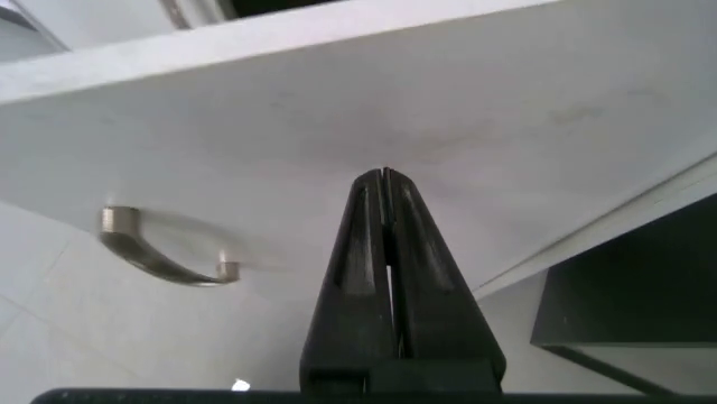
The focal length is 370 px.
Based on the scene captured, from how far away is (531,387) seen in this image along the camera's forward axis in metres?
0.808

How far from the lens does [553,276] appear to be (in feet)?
2.887

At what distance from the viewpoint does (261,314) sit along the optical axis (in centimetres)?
96.4

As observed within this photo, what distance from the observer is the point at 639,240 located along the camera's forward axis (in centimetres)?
61.3

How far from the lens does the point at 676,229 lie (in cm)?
52.6

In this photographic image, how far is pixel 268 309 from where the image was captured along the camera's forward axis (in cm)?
96.6
